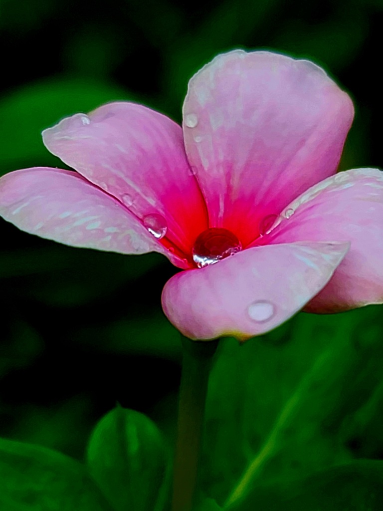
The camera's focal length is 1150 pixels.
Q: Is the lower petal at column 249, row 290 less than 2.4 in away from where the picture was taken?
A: no
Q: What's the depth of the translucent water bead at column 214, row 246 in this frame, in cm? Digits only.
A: 12.1
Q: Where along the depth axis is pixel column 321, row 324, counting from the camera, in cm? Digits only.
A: 16.2
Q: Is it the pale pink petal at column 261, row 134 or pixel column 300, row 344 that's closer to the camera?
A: pale pink petal at column 261, row 134
